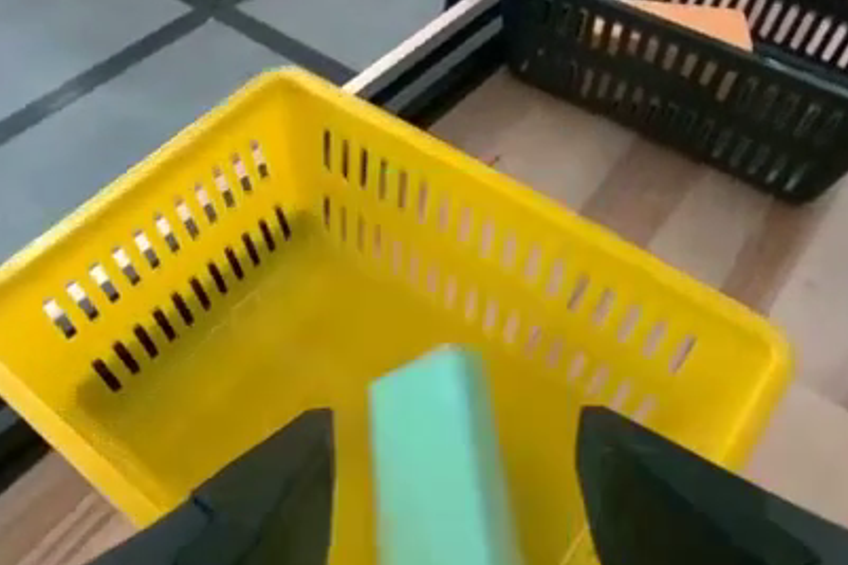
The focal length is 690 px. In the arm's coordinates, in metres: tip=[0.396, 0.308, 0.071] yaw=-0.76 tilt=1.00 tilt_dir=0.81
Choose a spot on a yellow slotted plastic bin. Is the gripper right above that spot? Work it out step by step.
Yellow slotted plastic bin: at (144, 307)
Where the gripper would land: (450, 552)
Error right in the picture ≈ -0.082 m
Error up in the picture ≈ 0.067 m
Picture right, in the arm's axes = (cos(yaw), sin(yaw)) = (cos(-0.76), sin(-0.76)) = (0.725, -0.689)
Picture up, in the arm's axes = (-sin(yaw), cos(yaw)) = (0.689, 0.725)
Move = error right × picture right + error up × picture up = -0.082 × (0.725, -0.689) + 0.067 × (0.689, 0.725) = (-0.013, 0.105) m
Target = tip + move = (0.396, 0.308) + (-0.013, 0.105) = (0.383, 0.413) m
Length of the move = √((-0.013)² + 0.105²) = 0.106 m
Lined up (within 0.02 m)? 0.106 ≥ 0.02, so no
